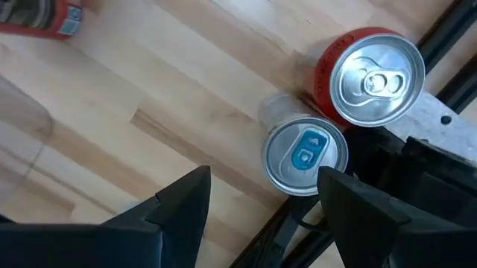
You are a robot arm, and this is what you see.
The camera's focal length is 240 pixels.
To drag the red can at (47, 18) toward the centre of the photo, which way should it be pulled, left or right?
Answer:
Right
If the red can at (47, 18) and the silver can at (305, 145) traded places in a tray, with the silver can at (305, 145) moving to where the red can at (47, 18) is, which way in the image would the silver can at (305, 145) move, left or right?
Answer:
Left
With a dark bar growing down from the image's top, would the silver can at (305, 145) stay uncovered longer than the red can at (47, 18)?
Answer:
Yes
